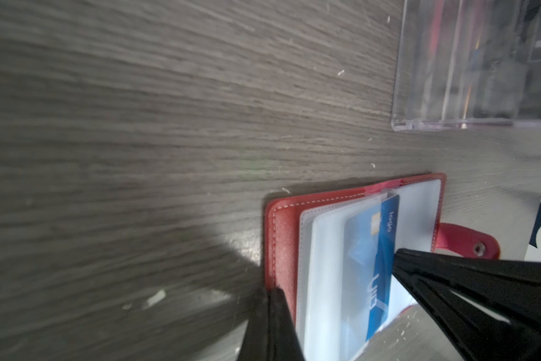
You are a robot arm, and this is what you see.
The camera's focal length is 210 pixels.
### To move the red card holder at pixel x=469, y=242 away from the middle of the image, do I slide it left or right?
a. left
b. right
b

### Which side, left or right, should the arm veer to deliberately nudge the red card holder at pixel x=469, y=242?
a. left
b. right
b

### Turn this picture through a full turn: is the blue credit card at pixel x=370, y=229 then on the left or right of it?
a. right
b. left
a

